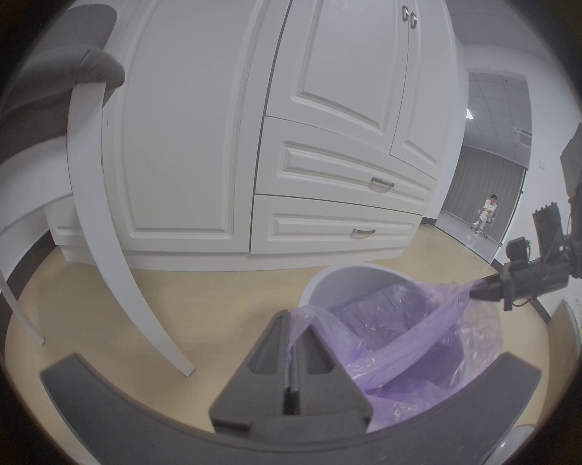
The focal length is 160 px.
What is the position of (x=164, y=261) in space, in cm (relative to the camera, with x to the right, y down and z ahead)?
(-38.5, 8.6, 39.7)

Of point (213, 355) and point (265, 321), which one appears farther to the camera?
point (265, 321)

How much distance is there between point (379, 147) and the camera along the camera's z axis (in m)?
0.403

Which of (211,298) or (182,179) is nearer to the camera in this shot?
(182,179)

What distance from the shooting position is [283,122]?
0.309 m

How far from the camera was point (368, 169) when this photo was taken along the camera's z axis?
429 mm

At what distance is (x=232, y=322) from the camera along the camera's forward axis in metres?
0.339

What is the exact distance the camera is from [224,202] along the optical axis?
0.366m

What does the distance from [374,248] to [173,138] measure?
770mm

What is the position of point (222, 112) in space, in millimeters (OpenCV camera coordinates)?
(-145, -255, 263)

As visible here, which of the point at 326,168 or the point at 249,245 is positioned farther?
the point at 249,245

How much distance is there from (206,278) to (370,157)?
617 mm

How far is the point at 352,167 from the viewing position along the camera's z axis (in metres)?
0.412

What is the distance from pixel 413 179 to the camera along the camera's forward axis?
500mm

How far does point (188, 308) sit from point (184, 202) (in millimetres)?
270

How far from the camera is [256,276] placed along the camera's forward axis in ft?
1.621

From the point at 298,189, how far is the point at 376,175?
267mm

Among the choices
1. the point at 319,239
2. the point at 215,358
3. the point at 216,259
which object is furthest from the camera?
the point at 319,239

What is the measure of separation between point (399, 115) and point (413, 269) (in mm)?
719

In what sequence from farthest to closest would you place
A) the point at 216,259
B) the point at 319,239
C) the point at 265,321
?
the point at 319,239 → the point at 216,259 → the point at 265,321

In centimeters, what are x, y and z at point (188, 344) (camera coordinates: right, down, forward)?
(-22.4, 24.3, 26.1)

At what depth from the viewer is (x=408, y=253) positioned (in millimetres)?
841

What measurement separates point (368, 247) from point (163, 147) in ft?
2.432
